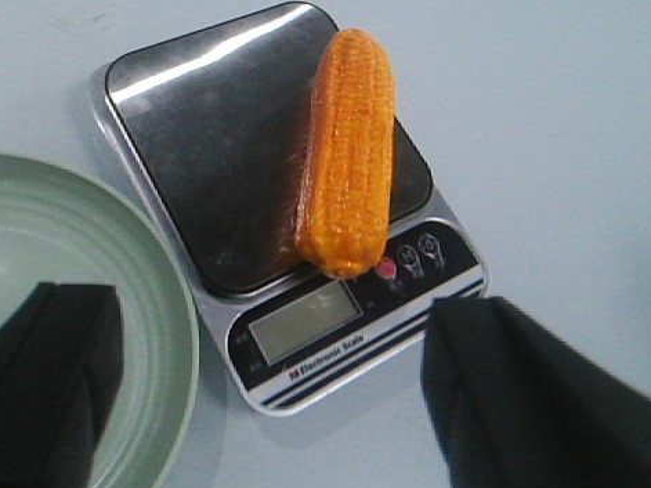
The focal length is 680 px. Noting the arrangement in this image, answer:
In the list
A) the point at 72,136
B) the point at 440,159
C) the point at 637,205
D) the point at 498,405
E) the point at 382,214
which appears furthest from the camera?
the point at 637,205

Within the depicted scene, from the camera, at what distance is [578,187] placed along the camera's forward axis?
43.4 centimetres

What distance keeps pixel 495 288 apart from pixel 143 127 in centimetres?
21.4

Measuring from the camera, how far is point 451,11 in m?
0.461

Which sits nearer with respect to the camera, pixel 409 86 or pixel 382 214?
pixel 382 214

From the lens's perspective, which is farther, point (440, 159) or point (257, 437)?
point (440, 159)

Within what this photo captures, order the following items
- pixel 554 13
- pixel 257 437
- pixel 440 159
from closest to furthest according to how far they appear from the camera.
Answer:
pixel 257 437, pixel 440 159, pixel 554 13

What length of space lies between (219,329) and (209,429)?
4.8 centimetres

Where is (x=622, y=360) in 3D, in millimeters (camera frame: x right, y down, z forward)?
(164, 63, 399)

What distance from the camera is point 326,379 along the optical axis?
0.325 metres

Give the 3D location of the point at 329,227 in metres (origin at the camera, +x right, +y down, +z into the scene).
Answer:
(0.002, -0.007, 0.295)

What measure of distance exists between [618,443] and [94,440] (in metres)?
0.068

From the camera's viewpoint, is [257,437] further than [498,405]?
Yes

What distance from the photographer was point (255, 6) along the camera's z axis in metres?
0.420

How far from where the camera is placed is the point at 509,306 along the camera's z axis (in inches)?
4.22

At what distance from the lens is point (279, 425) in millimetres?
336

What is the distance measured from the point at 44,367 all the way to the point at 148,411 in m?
0.232

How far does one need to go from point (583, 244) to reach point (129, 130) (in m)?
0.274

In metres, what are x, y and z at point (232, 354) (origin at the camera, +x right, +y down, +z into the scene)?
(-0.043, 0.050, 0.316)

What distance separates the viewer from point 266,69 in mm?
357

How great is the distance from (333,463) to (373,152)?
0.491 feet

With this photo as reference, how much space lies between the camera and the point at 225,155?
0.334 m

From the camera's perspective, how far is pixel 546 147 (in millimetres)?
440
